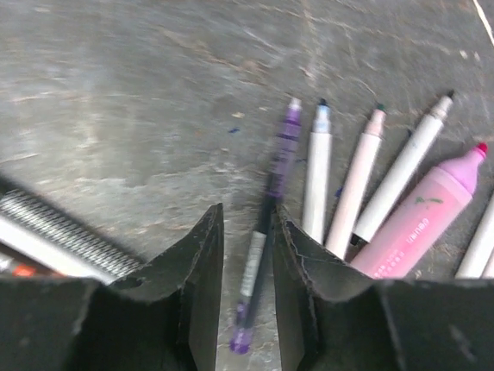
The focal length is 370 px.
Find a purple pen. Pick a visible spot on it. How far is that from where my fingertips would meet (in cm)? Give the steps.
Where the fingertips would meet: at (247, 212), depth: about 15.0 cm
Purple pen: at (282, 164), depth: about 17.4 cm
Forward = object depth - fingertip depth = 17.4 - 15.0 = 2.4 cm
Right of the fingertips: about 1.6 cm
Down from the fingertips: about -2.0 cm
Total distance = sqrt(forward^2 + right^2 + down^2) = sqrt(2.4^2 + 1.6^2 + (-2.0)^2) = 3.5 cm
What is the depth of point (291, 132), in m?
0.173
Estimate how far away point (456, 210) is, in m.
0.172
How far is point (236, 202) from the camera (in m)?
0.174
